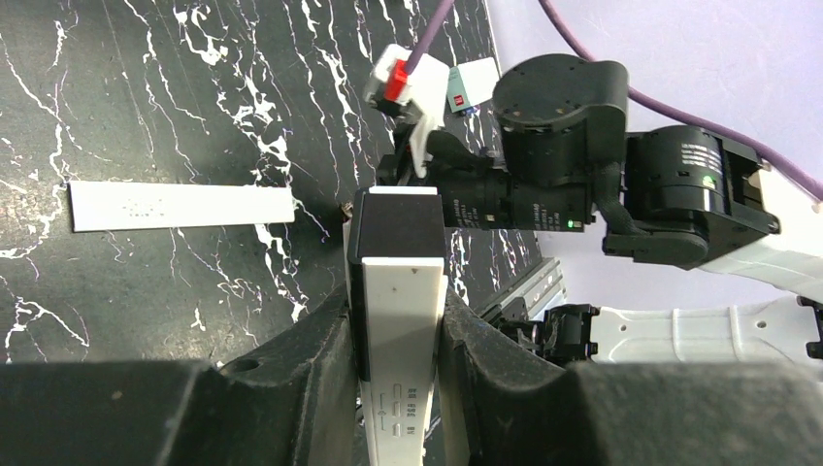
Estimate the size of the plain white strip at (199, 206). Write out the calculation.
True span ≈ 14.9 cm
Endpoints: (72, 206), (293, 206)
Span in the image = 293 - 72 = 221 px
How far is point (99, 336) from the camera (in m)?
0.24
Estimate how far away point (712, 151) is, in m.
0.25
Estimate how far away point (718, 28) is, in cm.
58.1
